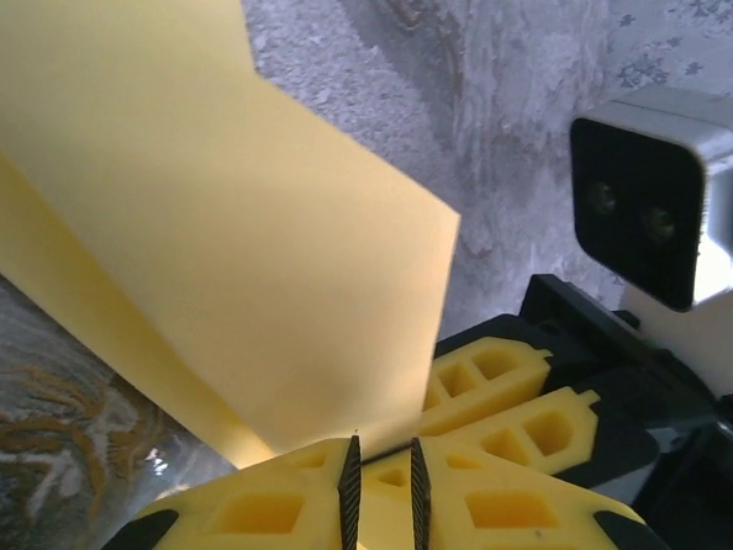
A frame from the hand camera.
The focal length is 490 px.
Checking pixel column 272, row 523 against pixel column 349, row 408, the farther from the camera turns out to be pixel column 349, row 408.
The straight-line distance between pixel column 272, row 523 and pixel column 323, row 406 is 2.3 centimeters.
The Euclidean distance from pixel column 40, row 528 to pixel column 349, row 408 measures 5.3 centimeters.
The camera is separated from pixel column 227, row 514 by 6.5 centimeters.
From the viewpoint of this photo, pixel column 144, row 392 is 8.5 centimeters away.
Seen from the camera, pixel column 40, row 528 lies at a depth of 7.5 centimeters.
The camera is separated from pixel column 277, row 343 by 7.5 centimeters.
Along the camera's viewing axis, pixel column 323, row 406 is 8.9 centimeters out.
